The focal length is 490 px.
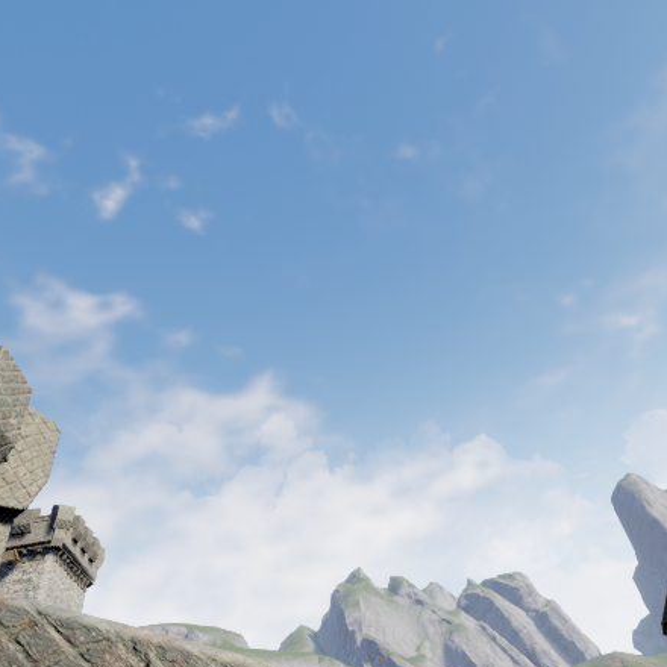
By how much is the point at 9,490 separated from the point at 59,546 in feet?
133

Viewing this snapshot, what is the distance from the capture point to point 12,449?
10138 mm

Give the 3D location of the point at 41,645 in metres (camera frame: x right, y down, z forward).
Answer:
(-1.01, 1.08, 1.96)

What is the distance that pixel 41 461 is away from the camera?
10.4m

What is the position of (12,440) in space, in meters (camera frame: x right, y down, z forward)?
(-5.43, 1.72, 9.21)

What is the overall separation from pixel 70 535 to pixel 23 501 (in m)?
42.5

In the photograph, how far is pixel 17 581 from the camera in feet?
140

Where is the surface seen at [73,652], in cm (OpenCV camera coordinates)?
(-90, 111, 195)

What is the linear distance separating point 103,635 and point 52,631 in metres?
0.18

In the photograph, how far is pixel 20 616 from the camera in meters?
2.02

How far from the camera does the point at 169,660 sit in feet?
6.36

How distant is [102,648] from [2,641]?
35 cm

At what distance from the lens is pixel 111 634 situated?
1988mm

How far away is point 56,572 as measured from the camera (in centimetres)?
4466

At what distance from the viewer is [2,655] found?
194 cm

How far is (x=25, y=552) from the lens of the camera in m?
43.6
